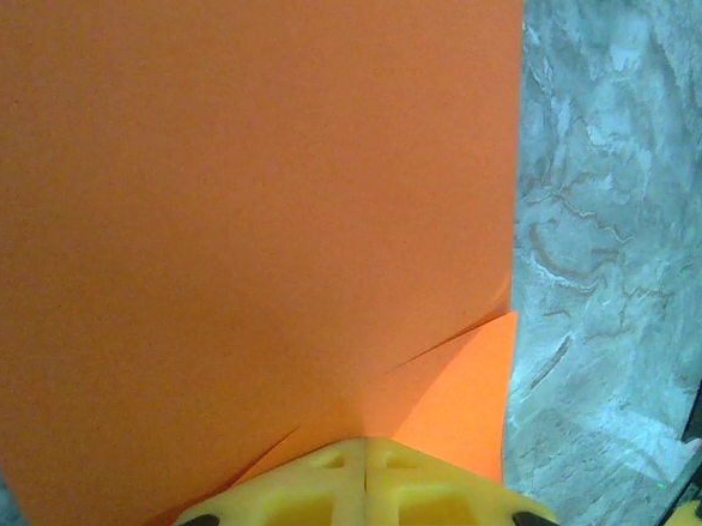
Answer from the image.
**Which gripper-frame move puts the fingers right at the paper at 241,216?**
left by 0.017 meters, up by 0.053 meters and back by 0.006 meters

